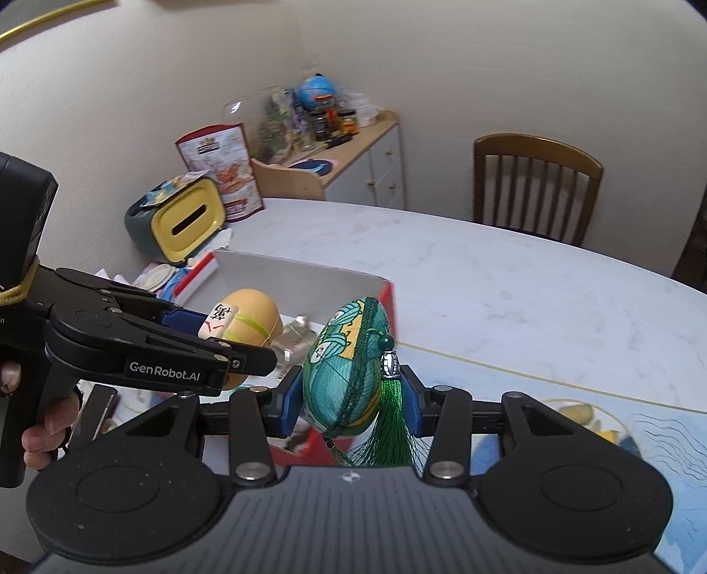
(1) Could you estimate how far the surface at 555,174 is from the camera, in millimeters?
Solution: 899 mm
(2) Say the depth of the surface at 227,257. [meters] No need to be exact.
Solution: 0.45 m
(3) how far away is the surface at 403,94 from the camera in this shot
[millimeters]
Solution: 1018 mm
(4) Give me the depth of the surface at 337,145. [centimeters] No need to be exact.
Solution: 93 cm
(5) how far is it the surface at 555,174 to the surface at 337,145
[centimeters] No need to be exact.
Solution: 73 cm
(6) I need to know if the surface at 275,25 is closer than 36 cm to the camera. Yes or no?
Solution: no
